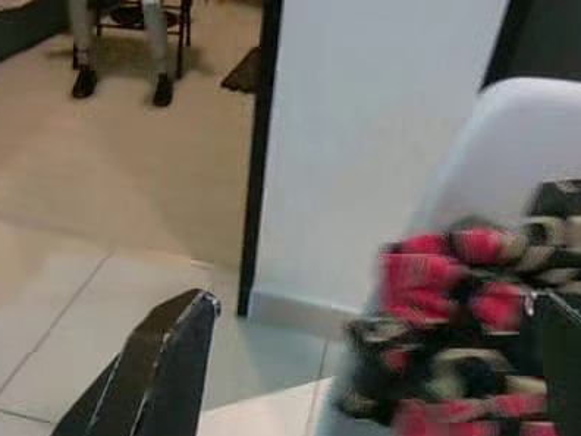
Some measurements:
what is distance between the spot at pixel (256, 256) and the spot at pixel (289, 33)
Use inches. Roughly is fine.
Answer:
My estimate is 16 in.
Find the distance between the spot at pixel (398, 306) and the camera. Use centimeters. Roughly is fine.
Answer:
That's 32 cm.
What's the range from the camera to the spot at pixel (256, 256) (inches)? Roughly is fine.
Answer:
Around 45 in.
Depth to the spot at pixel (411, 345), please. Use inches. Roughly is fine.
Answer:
I'd estimate 13 in.
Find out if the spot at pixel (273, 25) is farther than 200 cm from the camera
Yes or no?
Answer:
No.
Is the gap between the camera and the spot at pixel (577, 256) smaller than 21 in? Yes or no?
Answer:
Yes.
